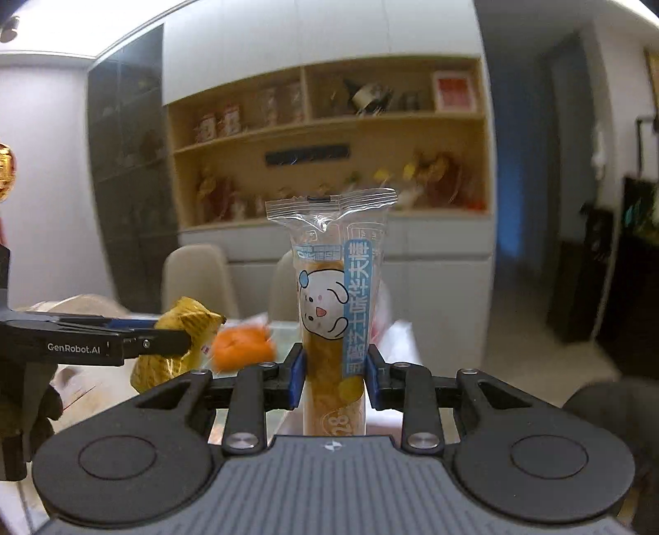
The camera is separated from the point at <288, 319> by 1.285 meters.
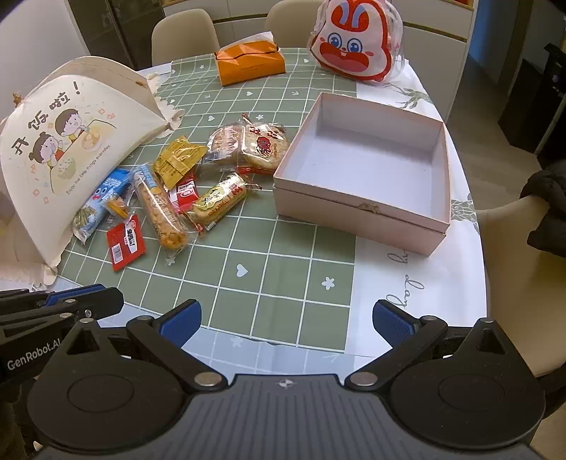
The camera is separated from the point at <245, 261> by 0.311 meters.
